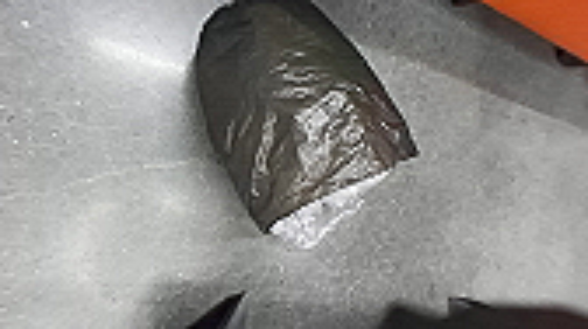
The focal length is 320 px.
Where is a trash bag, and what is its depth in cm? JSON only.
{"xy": [309, 134], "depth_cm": 36.7}
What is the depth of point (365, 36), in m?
0.657
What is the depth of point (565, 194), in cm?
97.9
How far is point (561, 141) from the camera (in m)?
0.967
